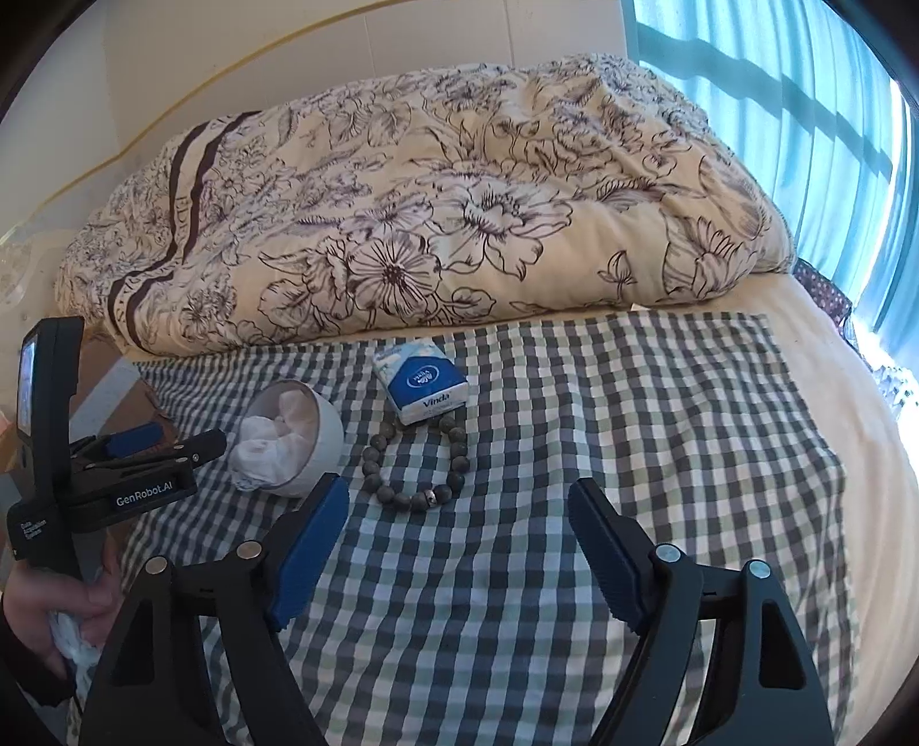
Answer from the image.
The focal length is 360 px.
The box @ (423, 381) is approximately 5.3 centimeters in width.
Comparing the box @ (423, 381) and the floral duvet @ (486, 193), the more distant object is the floral duvet.
